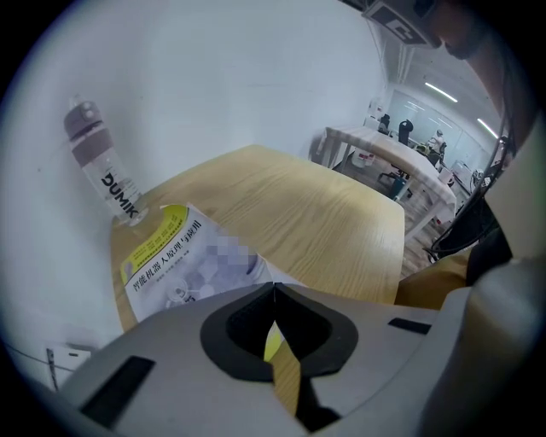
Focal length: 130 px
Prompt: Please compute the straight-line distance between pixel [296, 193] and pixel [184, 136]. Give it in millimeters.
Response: That's roughly 397 millimeters.

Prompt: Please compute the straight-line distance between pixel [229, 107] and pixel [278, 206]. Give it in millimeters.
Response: That's roughly 422 millimeters.

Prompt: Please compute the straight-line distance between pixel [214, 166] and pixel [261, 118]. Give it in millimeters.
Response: That's roughly 323 millimeters.

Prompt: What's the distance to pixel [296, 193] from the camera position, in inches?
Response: 11.8 inches or so.

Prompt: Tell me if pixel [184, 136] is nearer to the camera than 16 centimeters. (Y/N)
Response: N

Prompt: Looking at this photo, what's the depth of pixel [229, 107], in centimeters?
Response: Approximately 36.8 centimeters.

